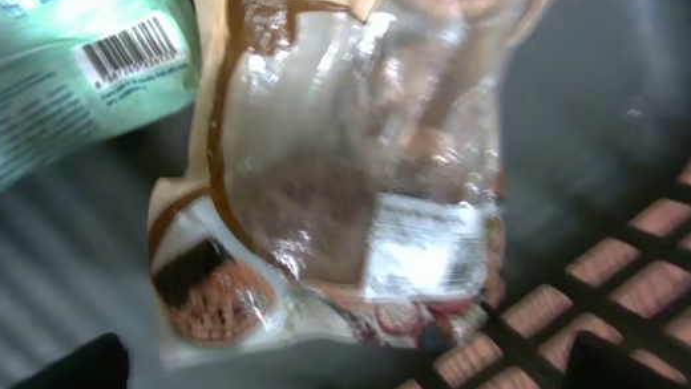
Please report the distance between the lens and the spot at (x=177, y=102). 14.2 cm
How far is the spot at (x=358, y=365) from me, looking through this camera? 19.3 cm
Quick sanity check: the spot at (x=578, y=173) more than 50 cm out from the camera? No
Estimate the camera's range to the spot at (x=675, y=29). 19.1 cm
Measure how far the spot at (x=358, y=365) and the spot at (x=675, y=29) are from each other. 20.2 cm
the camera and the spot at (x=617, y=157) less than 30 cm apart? Yes
